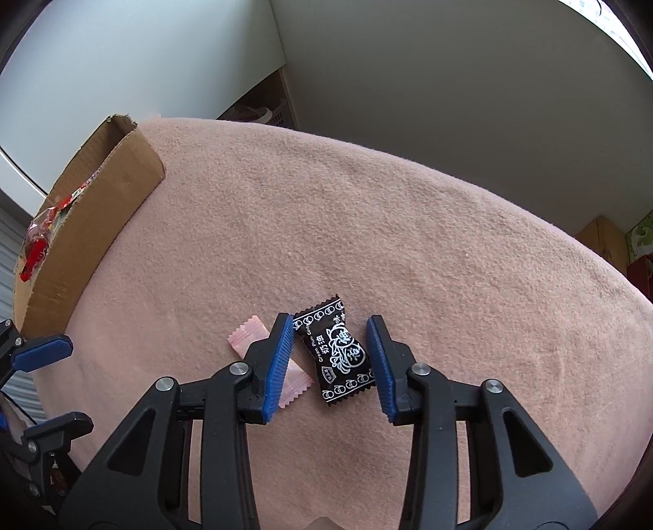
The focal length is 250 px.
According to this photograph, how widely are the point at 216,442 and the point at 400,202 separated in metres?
0.148

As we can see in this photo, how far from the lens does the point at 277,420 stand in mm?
107

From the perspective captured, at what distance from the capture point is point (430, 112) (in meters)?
0.477

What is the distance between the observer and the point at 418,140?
0.572 m

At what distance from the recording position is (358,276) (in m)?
0.132

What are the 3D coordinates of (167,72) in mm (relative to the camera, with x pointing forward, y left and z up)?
(285, 283, 327)

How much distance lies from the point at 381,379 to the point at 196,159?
0.726 feet

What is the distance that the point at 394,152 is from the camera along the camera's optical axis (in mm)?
651

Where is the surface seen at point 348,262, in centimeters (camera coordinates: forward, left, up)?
(13.6, -1.1, -0.3)

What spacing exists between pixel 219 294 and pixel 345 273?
2.96 inches

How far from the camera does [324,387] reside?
0.105m

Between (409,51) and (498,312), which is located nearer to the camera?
(498,312)

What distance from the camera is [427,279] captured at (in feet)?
0.414

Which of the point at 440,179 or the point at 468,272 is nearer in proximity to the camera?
the point at 468,272

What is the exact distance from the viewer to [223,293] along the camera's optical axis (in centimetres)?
13.8

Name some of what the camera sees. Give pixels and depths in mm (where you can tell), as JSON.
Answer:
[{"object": "box", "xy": [102, 212]}, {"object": "black candy wrapper", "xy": [336, 352], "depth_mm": 111}, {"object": "pink candy", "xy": [249, 336]}]

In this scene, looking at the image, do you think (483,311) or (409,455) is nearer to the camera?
(409,455)

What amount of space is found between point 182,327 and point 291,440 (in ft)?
0.303
